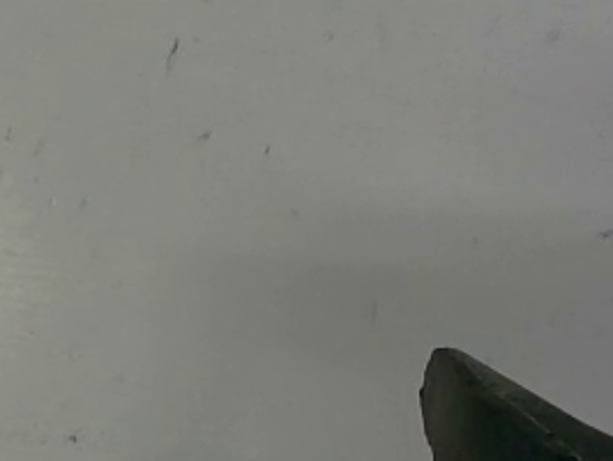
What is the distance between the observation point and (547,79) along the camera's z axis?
0.976 ft

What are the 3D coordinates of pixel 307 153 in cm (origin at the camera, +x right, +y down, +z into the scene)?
(0.0, -2.4, 28.4)

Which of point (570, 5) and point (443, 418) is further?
point (570, 5)

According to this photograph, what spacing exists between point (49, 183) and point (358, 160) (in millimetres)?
96

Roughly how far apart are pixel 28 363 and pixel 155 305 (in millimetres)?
42

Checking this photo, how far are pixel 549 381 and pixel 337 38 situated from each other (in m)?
0.124

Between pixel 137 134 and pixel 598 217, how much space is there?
0.144m

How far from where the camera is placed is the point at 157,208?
0.901ft

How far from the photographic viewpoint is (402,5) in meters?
0.297

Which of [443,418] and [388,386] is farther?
[388,386]

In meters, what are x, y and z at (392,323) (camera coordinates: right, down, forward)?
(0.025, 0.028, 0.277)

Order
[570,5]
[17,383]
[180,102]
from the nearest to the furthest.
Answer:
[17,383] → [180,102] → [570,5]

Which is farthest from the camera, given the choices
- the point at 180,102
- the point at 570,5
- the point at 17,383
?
the point at 570,5

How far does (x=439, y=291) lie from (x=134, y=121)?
0.107 m

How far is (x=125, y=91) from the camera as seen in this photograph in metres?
0.281

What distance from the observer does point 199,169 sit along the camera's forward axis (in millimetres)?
279

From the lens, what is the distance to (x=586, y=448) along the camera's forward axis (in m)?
0.102

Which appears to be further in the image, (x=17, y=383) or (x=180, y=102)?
(x=180, y=102)

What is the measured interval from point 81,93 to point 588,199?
0.527 feet

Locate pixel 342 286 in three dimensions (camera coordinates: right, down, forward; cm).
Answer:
(1.0, 1.7, 27.7)

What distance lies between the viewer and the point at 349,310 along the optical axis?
276 millimetres

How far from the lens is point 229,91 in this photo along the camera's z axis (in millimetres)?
285

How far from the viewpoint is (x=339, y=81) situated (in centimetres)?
28.9
